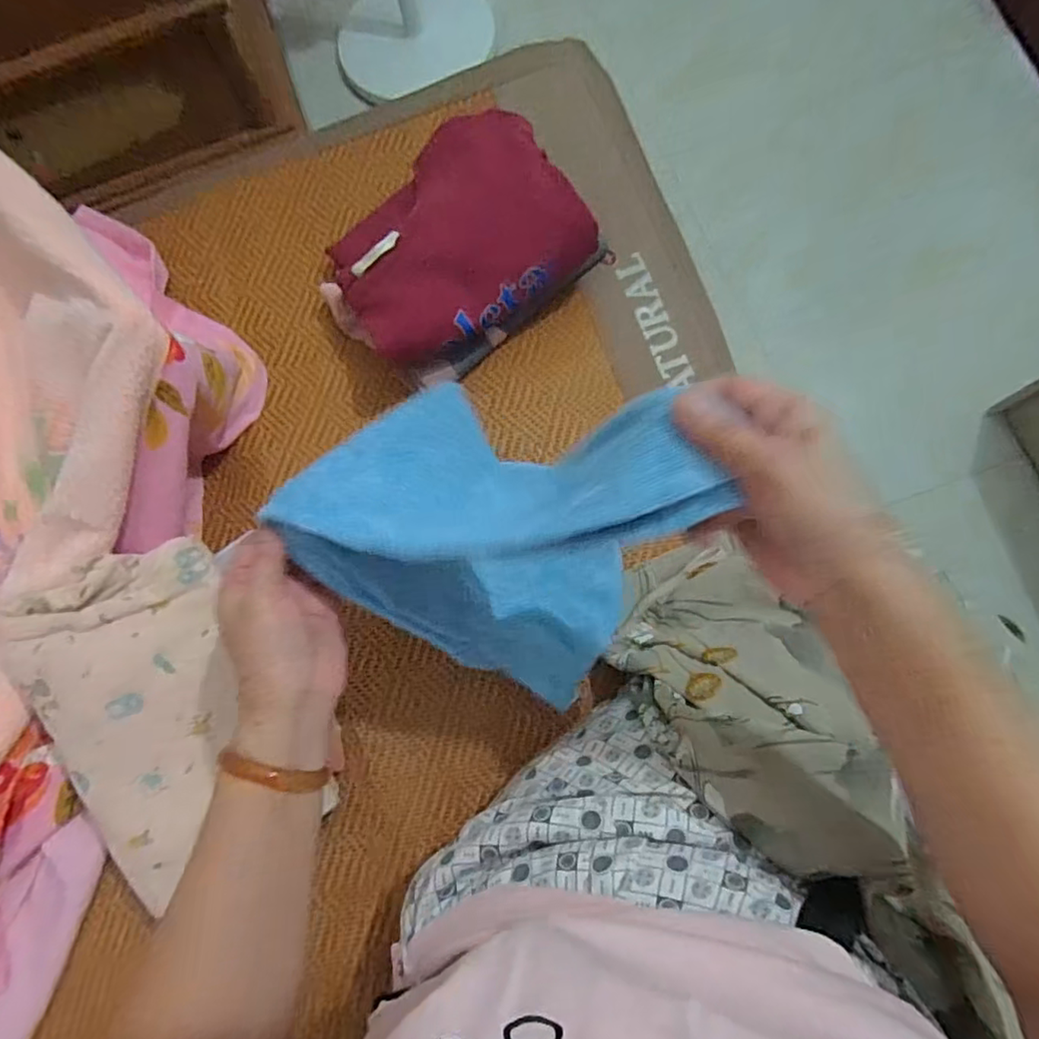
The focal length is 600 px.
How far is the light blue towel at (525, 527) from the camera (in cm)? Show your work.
Edges: (669, 388), (447, 656)
Physical span ~ 23.3 cm
Span in the image = sqrt((669 - 447)**2 + (656 - 388)**2) = 348 px
Distance from the camera = focal length * physical span / span in the image = 600 * 23.3 / 348 = 40.2 cm
